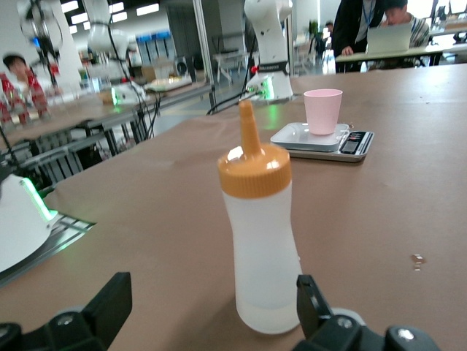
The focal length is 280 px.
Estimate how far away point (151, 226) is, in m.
0.435
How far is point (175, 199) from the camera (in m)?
0.504
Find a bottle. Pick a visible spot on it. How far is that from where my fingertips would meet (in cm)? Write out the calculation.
Where the fingertips would meet: at (216, 279), depth ≈ 16.4 cm
Bottle: at (258, 241), depth ≈ 19.7 cm
Forward = object depth − fingertip depth = 19.7 − 16.4 = 3.3 cm
Right of the fingertips ≈ 2.7 cm
Down from the fingertips ≈ -1.5 cm
Straight-line distance = √(forward² + right² + down²) = √(3.3² + 2.7² + (-1.5)²) = 4.5 cm
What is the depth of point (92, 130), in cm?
140.0
